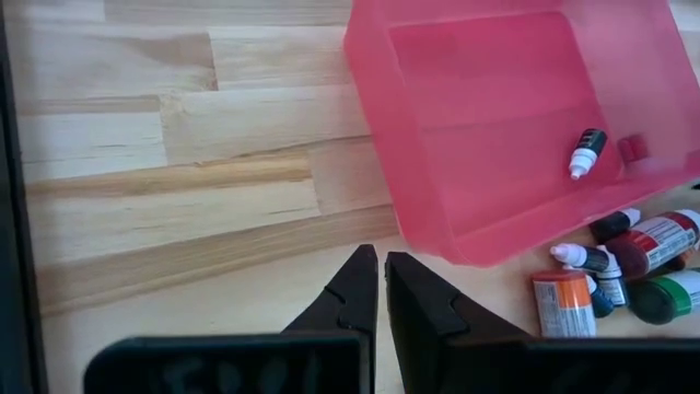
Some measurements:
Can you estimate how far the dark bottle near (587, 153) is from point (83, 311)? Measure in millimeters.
367

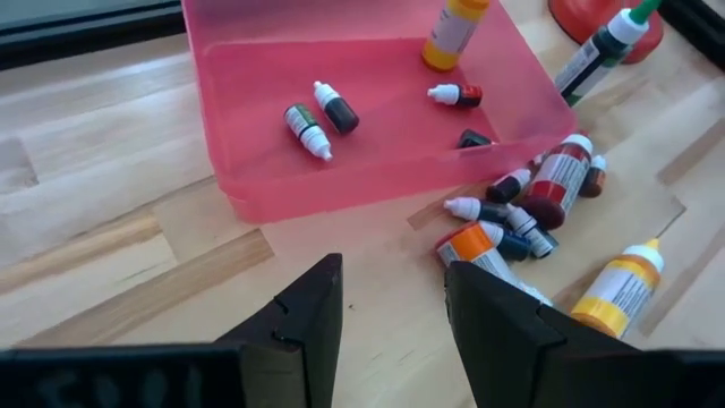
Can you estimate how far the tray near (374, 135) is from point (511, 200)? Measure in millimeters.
122

